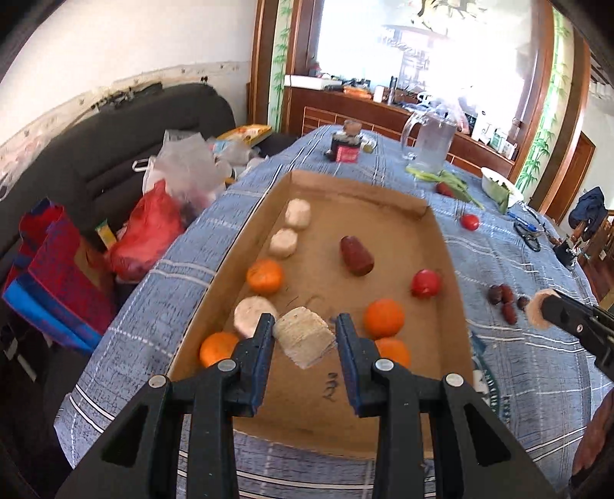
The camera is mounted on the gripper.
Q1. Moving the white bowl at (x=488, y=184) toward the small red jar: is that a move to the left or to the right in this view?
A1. left

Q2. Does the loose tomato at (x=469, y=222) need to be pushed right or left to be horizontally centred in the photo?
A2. left

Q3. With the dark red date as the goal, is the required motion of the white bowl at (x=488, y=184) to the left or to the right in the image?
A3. left

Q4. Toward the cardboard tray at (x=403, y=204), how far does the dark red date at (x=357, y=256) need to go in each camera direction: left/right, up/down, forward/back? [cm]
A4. right: 8.5, then up: 7.3, then forward: 8.0

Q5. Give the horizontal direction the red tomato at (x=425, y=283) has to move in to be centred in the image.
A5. left

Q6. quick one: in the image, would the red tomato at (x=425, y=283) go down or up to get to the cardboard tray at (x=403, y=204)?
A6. up

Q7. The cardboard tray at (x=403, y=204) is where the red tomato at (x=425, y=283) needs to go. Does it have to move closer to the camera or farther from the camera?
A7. farther

